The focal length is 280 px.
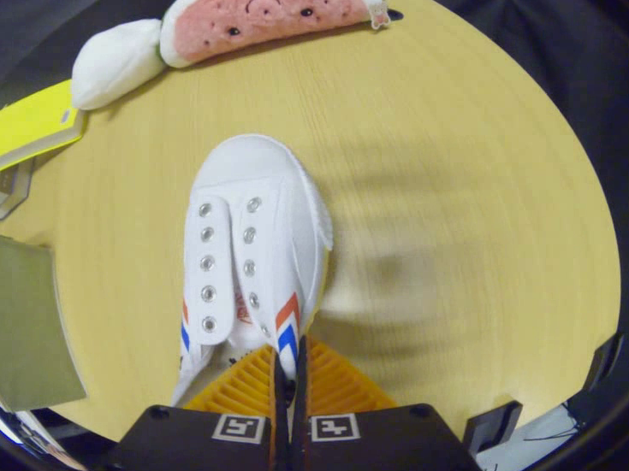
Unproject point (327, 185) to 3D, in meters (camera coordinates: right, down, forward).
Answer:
(0.011, -0.048, 0.232)

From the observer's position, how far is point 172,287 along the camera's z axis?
22.5cm

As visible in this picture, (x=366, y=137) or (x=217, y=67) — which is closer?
(x=366, y=137)

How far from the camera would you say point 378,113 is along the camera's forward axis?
0.24 meters

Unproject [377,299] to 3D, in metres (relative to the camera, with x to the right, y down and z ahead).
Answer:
(0.049, 0.056, 0.202)

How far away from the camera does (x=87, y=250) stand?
0.25 meters

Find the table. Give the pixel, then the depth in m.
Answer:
(465, 198), 0.215 m

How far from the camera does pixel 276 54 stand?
27.8 cm

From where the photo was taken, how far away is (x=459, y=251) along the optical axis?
8.06 inches

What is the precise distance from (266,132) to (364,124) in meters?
0.10

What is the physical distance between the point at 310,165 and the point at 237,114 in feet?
0.37

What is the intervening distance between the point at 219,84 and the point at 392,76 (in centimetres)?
20.9

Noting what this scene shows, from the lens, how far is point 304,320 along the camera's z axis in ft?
0.44

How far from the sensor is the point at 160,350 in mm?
213

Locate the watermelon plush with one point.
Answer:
[269,10]

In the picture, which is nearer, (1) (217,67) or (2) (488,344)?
(2) (488,344)

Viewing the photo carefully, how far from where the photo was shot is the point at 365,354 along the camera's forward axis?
191 millimetres

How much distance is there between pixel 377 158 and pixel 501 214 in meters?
0.13

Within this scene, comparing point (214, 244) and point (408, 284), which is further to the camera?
point (408, 284)
